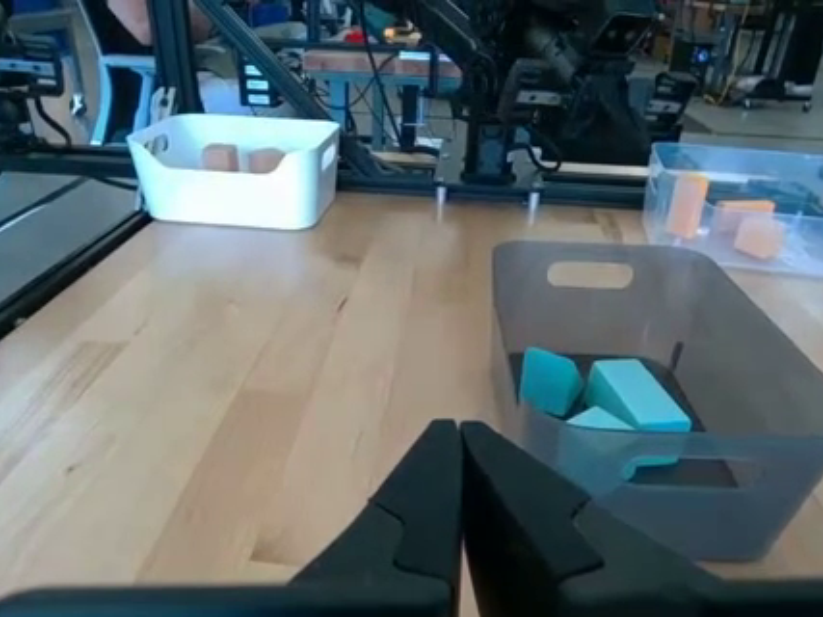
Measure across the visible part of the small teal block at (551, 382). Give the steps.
Physical size ~ 3.9 cm
Endpoints: (521, 372), (579, 393)
Size in pixels = sqrt((579 - 521)**2 + (393 - 372)**2) = 62 px
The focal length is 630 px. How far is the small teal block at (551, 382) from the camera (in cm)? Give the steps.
Distance = focal length * physical size / size in pixels = 630 * 3.9 / 62 = 39.6 cm
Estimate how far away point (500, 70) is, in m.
0.667
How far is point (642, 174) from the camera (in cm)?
78.4
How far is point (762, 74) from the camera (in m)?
5.228
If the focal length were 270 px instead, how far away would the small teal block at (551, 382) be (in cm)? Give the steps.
Distance = focal length * physical size / size in pixels = 270 * 3.9 / 62 = 17.0 cm
